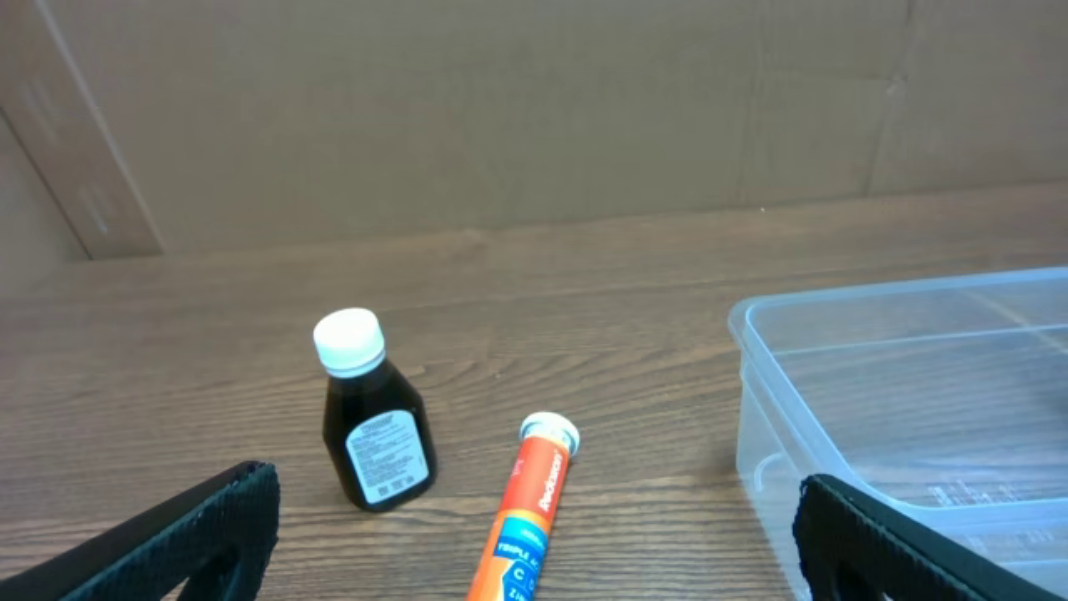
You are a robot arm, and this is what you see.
Seen from the camera, does reaching the white cap at (351, 343) from its right put the hand between the orange tube at (518, 545) and the white cap at (351, 343)?
Answer:
yes
Sweeping a vertical line from the image's left edge toward its right, would it reach the orange tube at (518, 545) before the white cap at (351, 343)?
Answer:
no
